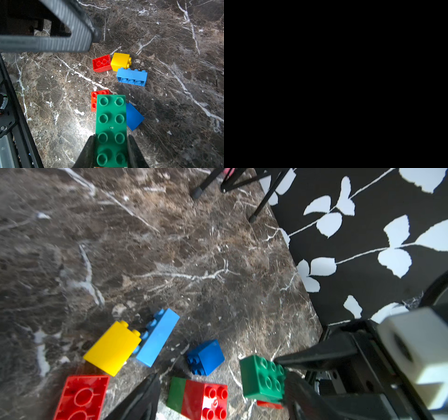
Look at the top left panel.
1. Which of point [50, 158] and the long dark green brick at [111, 119] is at the front, depth-wise?
long dark green brick at [111, 119]
2. For this image, determine the depth of point [138, 57]. Report lengths in centimeters.
25.0
3. Depth of point [217, 132] from the viewer, in centimeters?
16.9
4. camera-to-point [109, 29] minus camera-to-point [146, 98], in centimeters?
9.1
